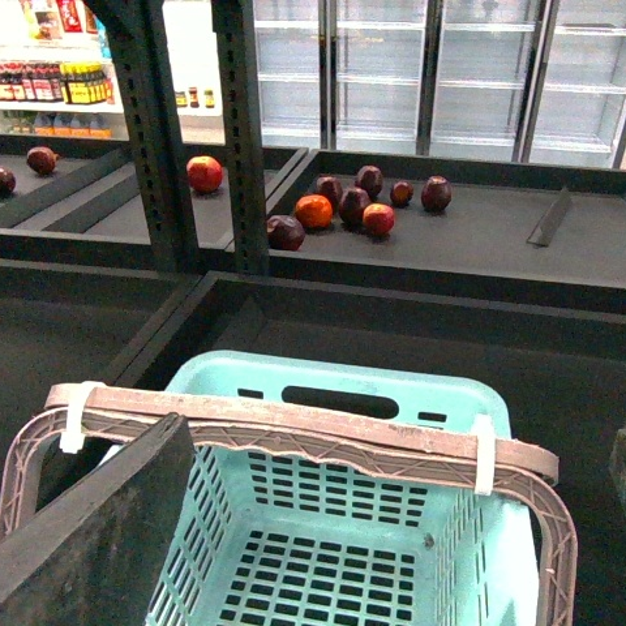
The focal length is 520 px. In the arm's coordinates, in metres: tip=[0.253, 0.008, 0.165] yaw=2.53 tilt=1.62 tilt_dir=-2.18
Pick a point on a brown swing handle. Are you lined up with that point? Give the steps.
Brown swing handle: pixel (301, 437)
Where the gripper would land, going straight down: below the image
Offset right in the image ≈ -0.029 m
Offset up in the image ≈ 0.119 m
Image right, in the arm's axes = (cos(yaw), sin(yaw)) = (cos(2.53), sin(2.53)) = (-0.819, 0.574)
Image up, in the arm's axes = (-sin(yaw), cos(yaw)) = (-0.574, -0.819)
Move = offset right * image right + offset up * image up = -0.029 * (-0.819, 0.574) + 0.119 * (-0.574, -0.819) = (-0.045, -0.114) m
New position = tip + move = (0.253, 0.008) + (-0.045, -0.114) = (0.208, -0.106) m
Length of the move = sqrt((-0.045)^2 + (-0.114)^2) = 0.123 m
Lined up (within 0.02 m)? 0.123 >= 0.02, so no
